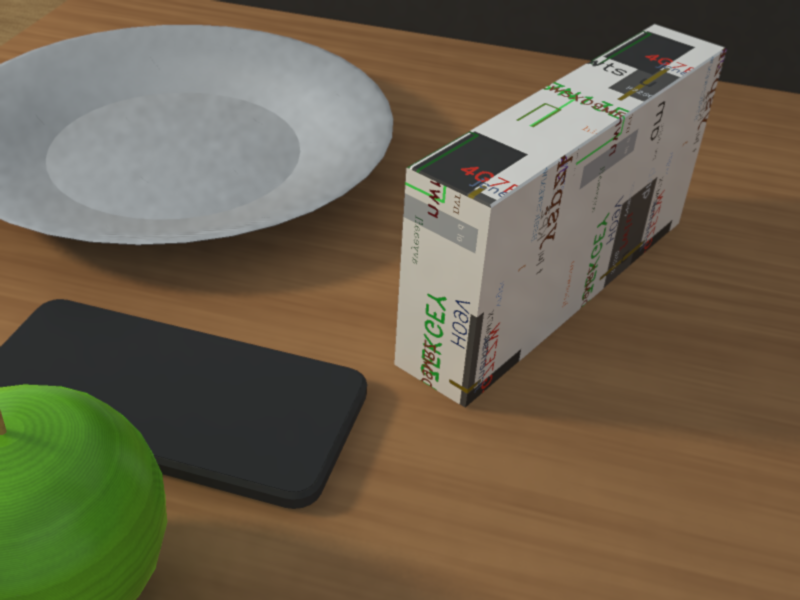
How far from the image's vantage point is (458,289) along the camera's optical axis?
1.146 ft

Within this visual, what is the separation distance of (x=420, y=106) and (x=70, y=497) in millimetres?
372

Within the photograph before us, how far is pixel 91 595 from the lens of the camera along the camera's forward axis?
25.9 centimetres

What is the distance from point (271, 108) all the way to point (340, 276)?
0.508 feet

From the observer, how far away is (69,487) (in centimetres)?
25.5

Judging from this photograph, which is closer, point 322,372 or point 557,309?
point 322,372

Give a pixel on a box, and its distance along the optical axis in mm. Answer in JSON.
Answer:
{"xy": [546, 207], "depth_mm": 354}

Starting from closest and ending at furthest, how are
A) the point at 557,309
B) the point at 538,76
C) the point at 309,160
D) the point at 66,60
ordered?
the point at 557,309 → the point at 309,160 → the point at 66,60 → the point at 538,76

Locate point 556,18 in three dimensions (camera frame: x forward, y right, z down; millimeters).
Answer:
(728, 117, -210)

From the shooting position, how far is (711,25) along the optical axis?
70.1 centimetres

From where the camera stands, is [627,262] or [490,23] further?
[490,23]

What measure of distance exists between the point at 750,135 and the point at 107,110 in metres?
0.367

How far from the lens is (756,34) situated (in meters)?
0.697

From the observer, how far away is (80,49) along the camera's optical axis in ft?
1.843

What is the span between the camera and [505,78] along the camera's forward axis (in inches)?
23.89

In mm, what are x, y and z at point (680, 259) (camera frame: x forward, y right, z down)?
(464, 134, -19)

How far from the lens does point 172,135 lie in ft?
1.719

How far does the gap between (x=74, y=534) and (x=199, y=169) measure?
27.7 centimetres
